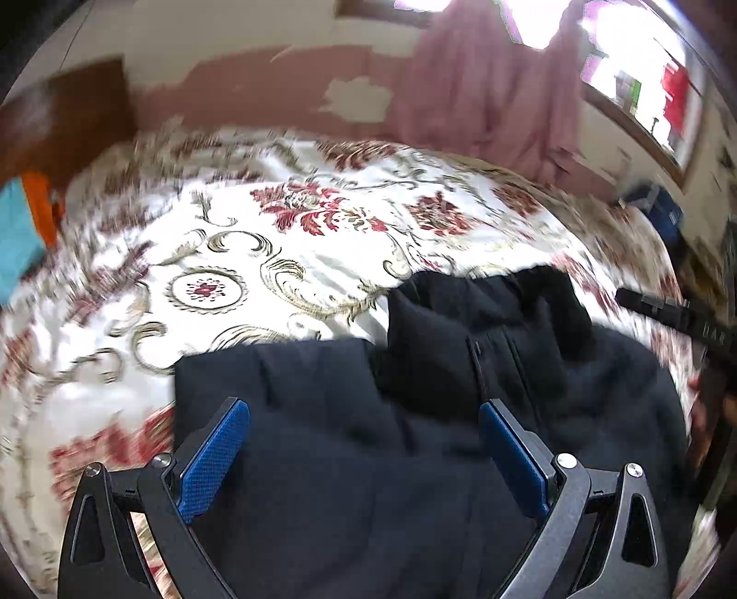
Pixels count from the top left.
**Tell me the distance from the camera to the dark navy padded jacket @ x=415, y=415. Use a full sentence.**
The dark navy padded jacket @ x=415, y=415 sits 8.0 in from the camera.

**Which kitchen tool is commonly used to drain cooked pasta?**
A colander

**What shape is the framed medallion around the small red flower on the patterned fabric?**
Oval

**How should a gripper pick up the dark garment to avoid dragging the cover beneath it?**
Pinch a raised fold and lift

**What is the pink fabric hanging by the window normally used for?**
It is a curtain, used to block light and give privacy.

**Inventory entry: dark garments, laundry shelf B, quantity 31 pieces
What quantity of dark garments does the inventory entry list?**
31 pieces

